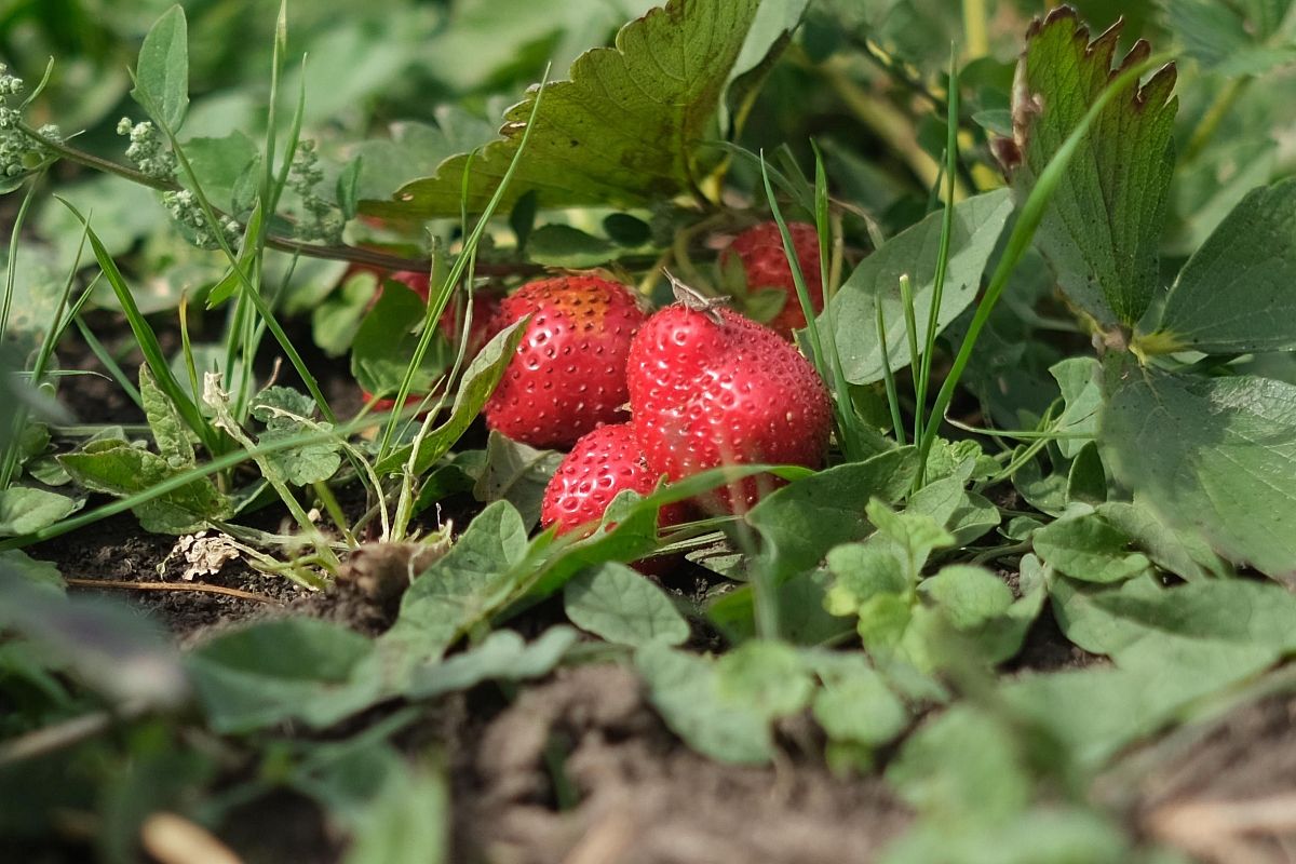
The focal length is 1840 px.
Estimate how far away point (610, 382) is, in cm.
32.4
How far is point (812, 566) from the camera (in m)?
0.282
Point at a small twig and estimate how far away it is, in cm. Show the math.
Location: (173, 586)
Endpoints: (66, 579), (281, 603)
Span in the image = sqrt((281 - 66)^2 + (603 - 579)^2) = 216 px
Physical span ≈ 3.5 cm
Depth = focal length * physical span / span in the image = 1840 * 3.5 / 216 = 29.8 cm
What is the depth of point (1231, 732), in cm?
23.7
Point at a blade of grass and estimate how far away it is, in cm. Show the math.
Location: (941, 259)
Endpoints: (918, 485), (953, 45)
Span in the image = sqrt((953 - 918)^2 + (485 - 45)^2) = 441 px
Physical span ≈ 7.1 cm
Depth = focal length * physical span / span in the image = 1840 * 7.1 / 441 = 29.6 cm
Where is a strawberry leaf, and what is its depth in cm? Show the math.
Location: (1102, 170)
Endpoints: (1065, 7), (1122, 323)
Span in the image = sqrt((1122 - 1065)^2 + (323 - 7)^2) = 321 px
Physical span ≈ 5.3 cm
Depth = focal length * physical span / span in the image = 1840 * 5.3 / 321 = 30.4 cm
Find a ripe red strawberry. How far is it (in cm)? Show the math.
Location: (724, 400)
Endpoints: (630, 348), (822, 456)
Span in the image = sqrt((822 - 630)^2 + (456 - 348)^2) = 220 px
Physical span ≈ 3.6 cm
Depth = focal length * physical span / span in the image = 1840 * 3.6 / 220 = 30.1 cm
